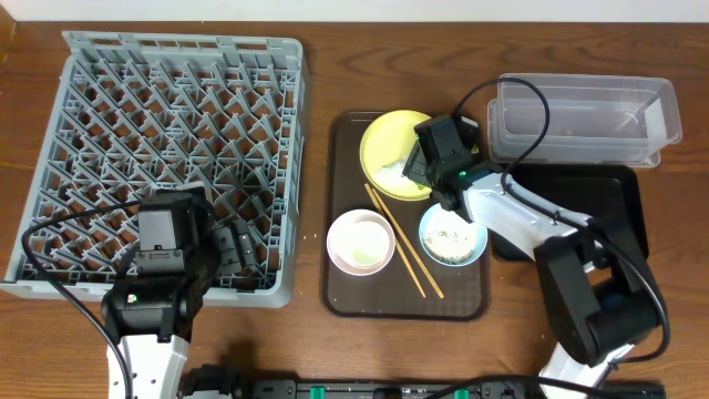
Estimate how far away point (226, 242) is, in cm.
66.4
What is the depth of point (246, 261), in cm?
69.1
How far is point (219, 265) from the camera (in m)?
0.671
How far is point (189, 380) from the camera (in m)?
0.690
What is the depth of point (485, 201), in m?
0.616
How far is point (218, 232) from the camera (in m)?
0.661
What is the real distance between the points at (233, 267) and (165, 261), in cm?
13.9
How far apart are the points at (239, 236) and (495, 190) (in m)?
0.339
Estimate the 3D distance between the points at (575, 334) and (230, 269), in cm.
42.2
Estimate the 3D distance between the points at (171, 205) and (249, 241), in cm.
16.8
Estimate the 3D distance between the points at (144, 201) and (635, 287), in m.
0.505
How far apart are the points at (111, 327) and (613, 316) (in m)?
0.474
